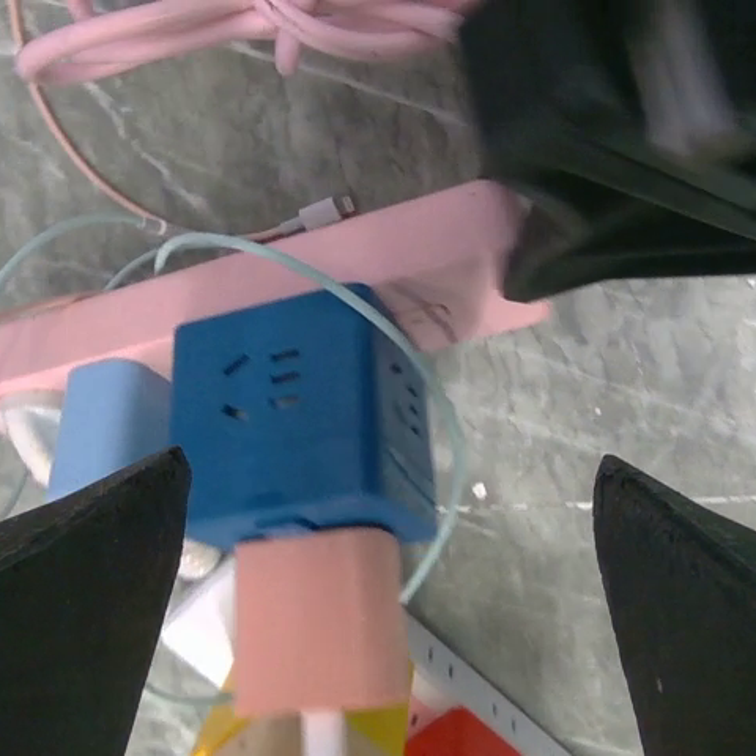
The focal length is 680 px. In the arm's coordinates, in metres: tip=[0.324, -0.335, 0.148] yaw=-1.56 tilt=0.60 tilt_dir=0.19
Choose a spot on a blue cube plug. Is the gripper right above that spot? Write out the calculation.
Blue cube plug: at (296, 410)
Where the gripper would land: (402, 432)
Gap right in the picture ≈ -0.026 m
Gap up in the picture ≈ 0.004 m
Picture right, in the arm's axes = (cos(yaw), sin(yaw)) = (cos(-1.56), sin(-1.56)) = (0.011, -1.000)
Picture up, in the arm's axes = (-sin(yaw), cos(yaw)) = (1.000, 0.011)
Move = gap right × picture right + gap up × picture up = -0.026 × (0.011, -1.000) + 0.004 × (1.000, 0.011) = (0.004, 0.026) m
Goal = tip + move = (0.324, -0.335) + (0.004, 0.026) = (0.328, -0.309) m
Length of the move = √(0.004² + 0.026²) = 0.026 m
Lined up (within 0.02 m)? 0.026 ≥ 0.02, so no
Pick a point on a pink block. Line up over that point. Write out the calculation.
Pink block: at (320, 621)
Where the gripper would land: (402, 432)
Gap right in the picture ≈ -0.015 m
Gap up in the picture ≈ -0.038 m
Picture right, in the arm's axes = (cos(yaw), sin(yaw)) = (cos(-1.56), sin(-1.56)) = (0.011, -1.000)
Picture up, in the arm's axes = (-sin(yaw), cos(yaw)) = (1.000, 0.011)
Move = gap right × picture right + gap up × picture up = -0.015 × (0.011, -1.000) + (-0.038) × (1.000, 0.011) = (-0.038, 0.015) m
Goal = tip + move = (0.324, -0.335) + (-0.038, 0.015) = (0.286, -0.320) m
Length of the move = √((-0.038)² + 0.015²) = 0.041 m
Lined up to begin with (within 0.02 m)? 0.041 ≥ 0.02, so no
